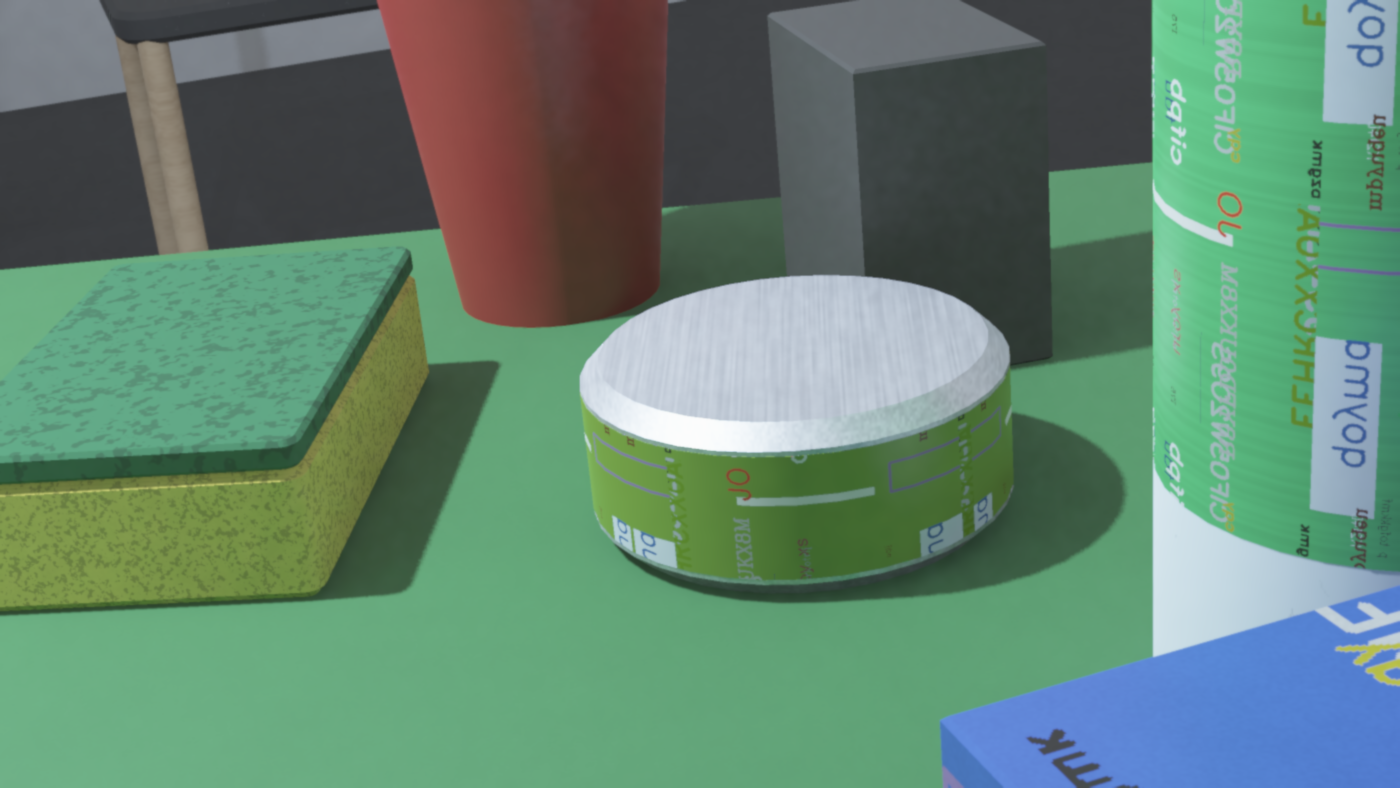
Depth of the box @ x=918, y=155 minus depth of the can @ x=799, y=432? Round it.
approx. 8 cm

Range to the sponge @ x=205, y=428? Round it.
approx. 39 cm

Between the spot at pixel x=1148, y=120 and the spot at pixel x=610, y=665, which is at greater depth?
the spot at pixel x=1148, y=120

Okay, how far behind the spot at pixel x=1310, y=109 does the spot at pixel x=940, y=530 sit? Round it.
approx. 11 cm

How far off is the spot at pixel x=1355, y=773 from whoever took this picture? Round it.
approx. 22 cm

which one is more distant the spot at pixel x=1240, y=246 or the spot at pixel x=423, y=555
the spot at pixel x=423, y=555

